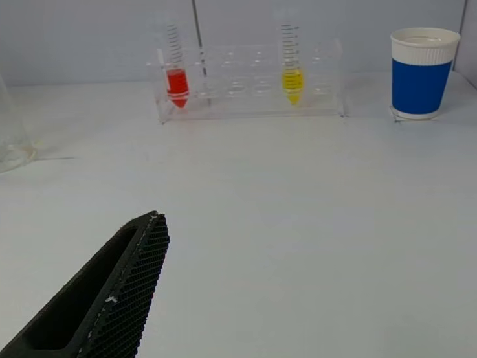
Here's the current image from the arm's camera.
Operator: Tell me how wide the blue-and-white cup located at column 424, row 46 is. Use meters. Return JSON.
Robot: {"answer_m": 0.063}
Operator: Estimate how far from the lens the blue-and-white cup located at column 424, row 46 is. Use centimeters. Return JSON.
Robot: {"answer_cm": 45.4}
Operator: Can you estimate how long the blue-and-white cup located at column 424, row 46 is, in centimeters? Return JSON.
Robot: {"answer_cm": 11.0}
